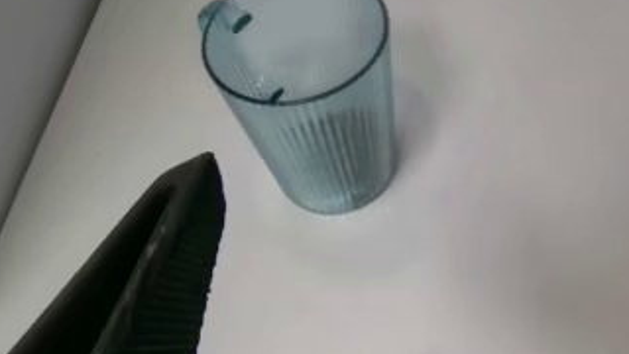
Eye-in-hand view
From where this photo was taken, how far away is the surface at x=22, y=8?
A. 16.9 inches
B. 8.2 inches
A
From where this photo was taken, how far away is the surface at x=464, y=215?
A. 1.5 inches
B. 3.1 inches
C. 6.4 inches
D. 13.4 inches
D
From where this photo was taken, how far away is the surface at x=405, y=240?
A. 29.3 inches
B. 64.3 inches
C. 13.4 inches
C
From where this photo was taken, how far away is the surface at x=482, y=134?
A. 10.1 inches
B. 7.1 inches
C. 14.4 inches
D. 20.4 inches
C
